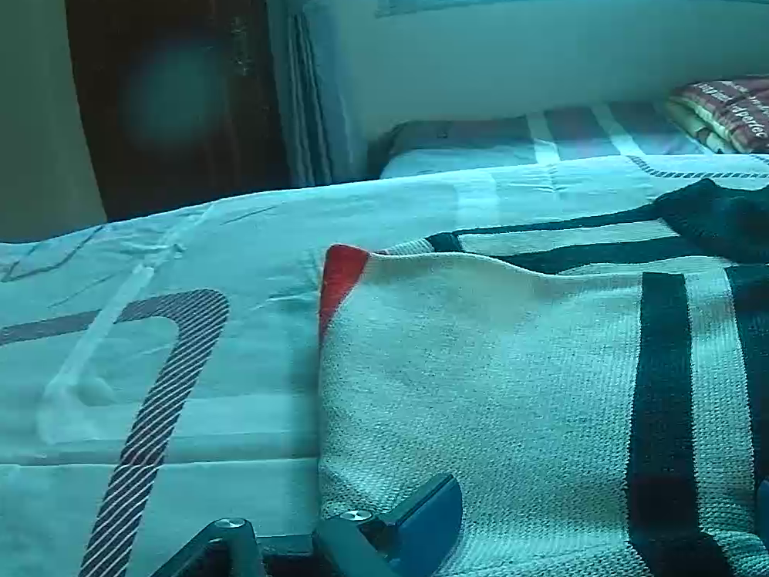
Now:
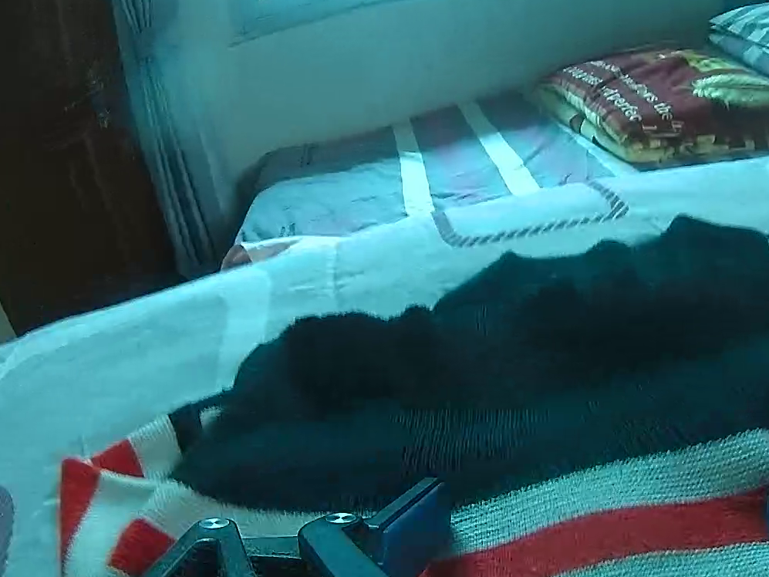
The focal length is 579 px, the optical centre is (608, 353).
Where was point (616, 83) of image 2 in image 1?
[744, 102]
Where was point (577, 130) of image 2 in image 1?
[703, 142]
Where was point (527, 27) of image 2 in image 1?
[660, 41]
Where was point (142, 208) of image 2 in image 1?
[270, 156]
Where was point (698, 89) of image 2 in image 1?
out of view
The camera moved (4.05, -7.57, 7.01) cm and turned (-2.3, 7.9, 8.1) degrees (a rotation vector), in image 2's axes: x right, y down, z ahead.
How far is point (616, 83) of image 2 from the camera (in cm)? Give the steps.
Match in image 1: (744, 102)
Lens distortion: too large to triangulate
Estimated depth ≈ 117.3 cm
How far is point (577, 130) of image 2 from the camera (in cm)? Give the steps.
Match in image 1: (703, 142)
Lens distortion: too large to triangulate
Estimated depth ≈ 127.3 cm
